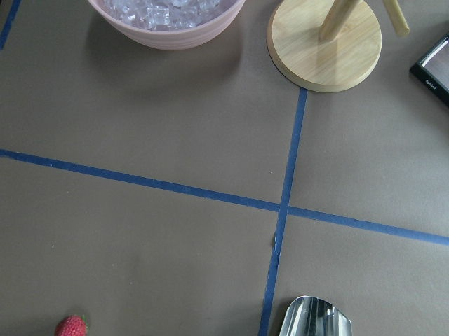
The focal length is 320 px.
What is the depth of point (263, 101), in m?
0.42
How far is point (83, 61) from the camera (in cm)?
42.2
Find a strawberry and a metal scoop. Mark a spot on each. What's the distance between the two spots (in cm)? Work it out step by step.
Strawberry: pixel (74, 325), depth ≈ 34.3 cm
Metal scoop: pixel (311, 316), depth ≈ 35.9 cm
Difference across the image ≈ 25.6 cm
Depth difference = 35.9 - 34.3 = 1.6 cm
Distance = sqrt(difference across the image^2 + depth difference^2) = sqrt(25.6^2 + 1.6^2) = 25.6 cm
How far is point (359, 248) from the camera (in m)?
0.39
